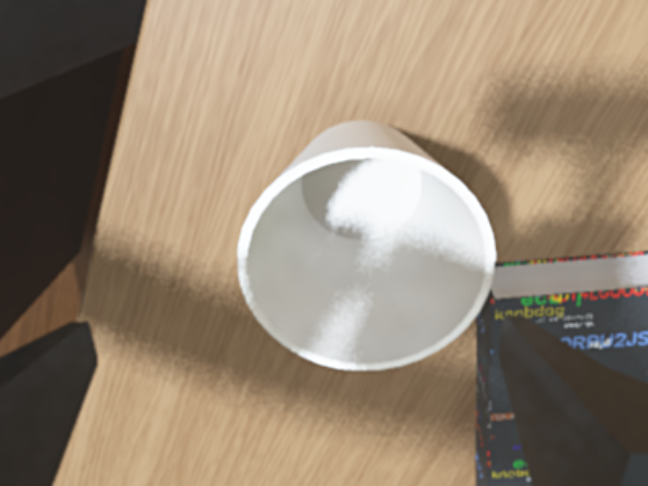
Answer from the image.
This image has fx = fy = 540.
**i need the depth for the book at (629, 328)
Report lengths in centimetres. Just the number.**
26.2

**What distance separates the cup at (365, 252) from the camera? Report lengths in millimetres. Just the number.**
269

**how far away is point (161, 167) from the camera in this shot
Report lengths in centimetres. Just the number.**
26.8

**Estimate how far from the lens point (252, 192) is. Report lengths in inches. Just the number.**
10.7

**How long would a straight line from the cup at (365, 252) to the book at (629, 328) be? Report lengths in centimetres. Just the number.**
13.3

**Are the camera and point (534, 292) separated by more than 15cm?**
Yes

